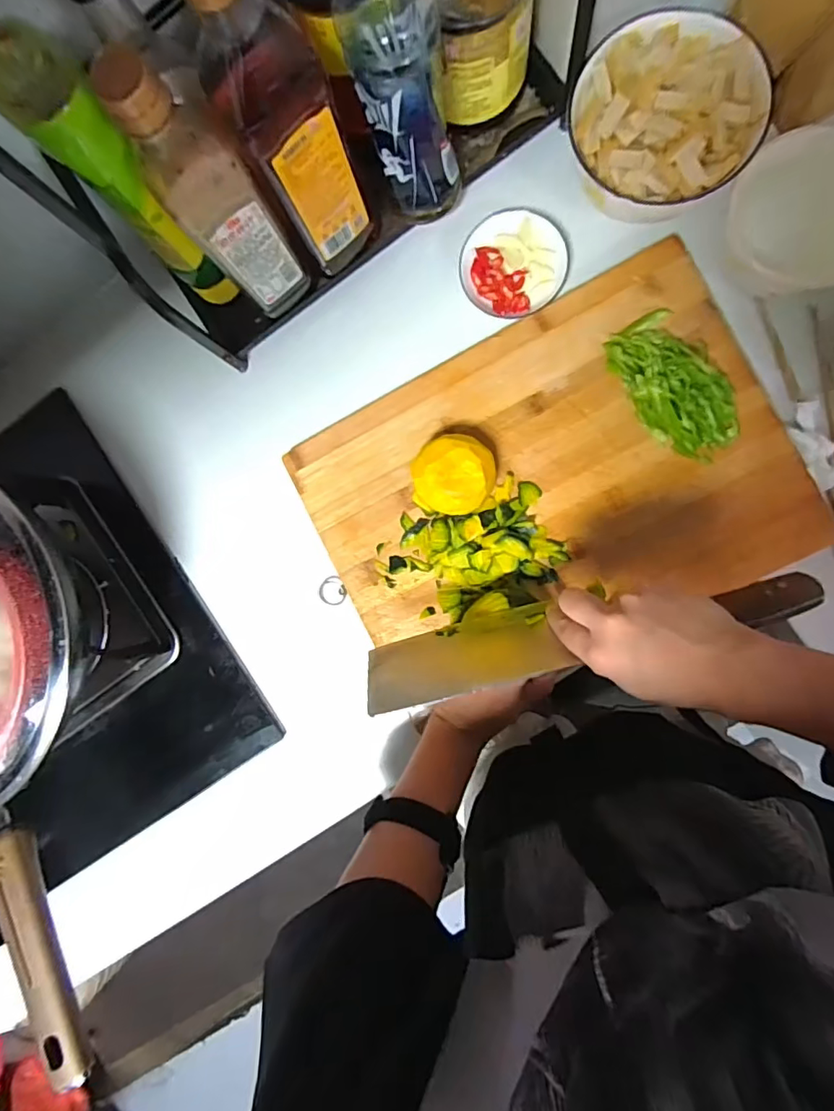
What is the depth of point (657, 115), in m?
0.391
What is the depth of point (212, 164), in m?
0.364
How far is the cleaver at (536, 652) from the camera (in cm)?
38.9
